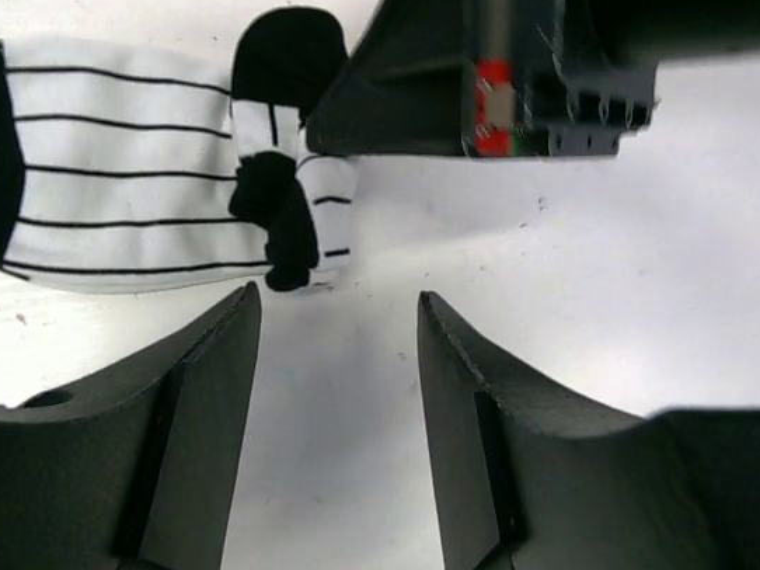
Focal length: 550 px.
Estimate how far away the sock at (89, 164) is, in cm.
19.4
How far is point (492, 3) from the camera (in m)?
0.116
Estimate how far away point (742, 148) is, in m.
0.330
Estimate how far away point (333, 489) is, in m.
0.216
